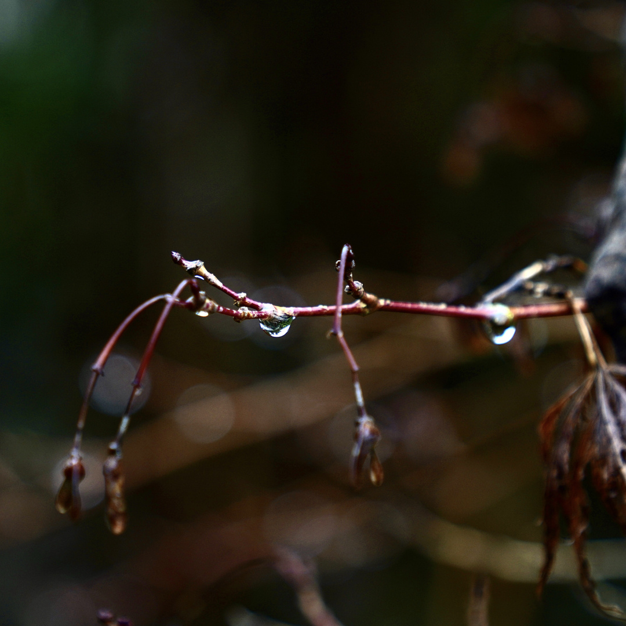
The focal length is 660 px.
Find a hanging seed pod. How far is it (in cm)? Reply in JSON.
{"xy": [115, 491], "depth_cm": 7.7}
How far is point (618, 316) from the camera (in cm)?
8.8
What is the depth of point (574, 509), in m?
0.09
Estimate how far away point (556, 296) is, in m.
0.09
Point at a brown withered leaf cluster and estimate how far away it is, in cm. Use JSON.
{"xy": [611, 464], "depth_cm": 8.3}
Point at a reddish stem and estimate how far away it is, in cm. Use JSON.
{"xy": [107, 353], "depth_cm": 7.8}
